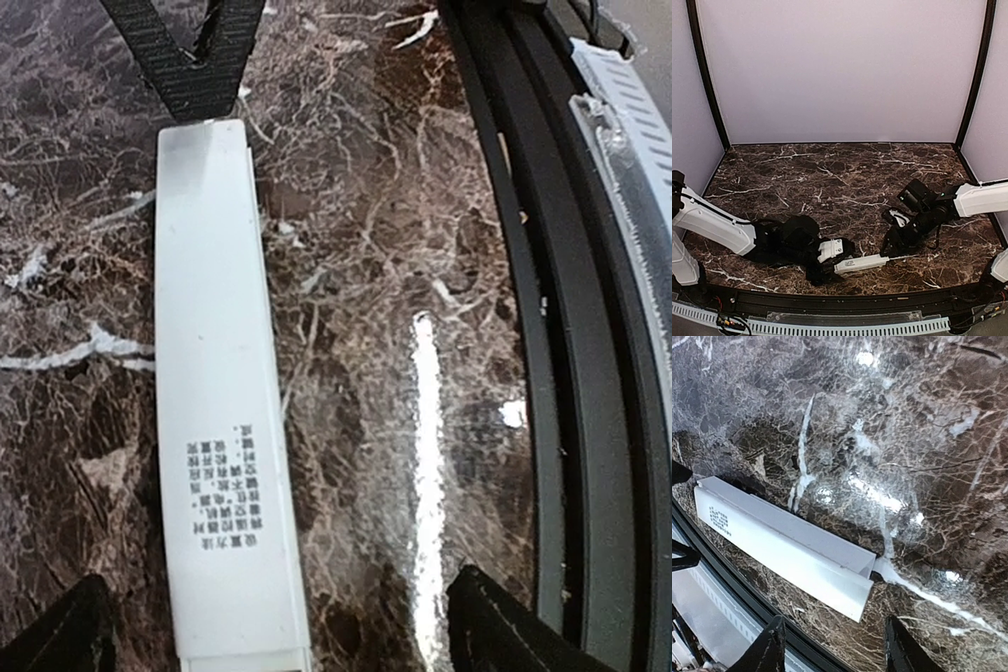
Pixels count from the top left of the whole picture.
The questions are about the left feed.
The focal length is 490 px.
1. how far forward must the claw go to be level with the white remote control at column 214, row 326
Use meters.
0.048
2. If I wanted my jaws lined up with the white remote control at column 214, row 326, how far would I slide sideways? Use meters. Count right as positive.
-0.017
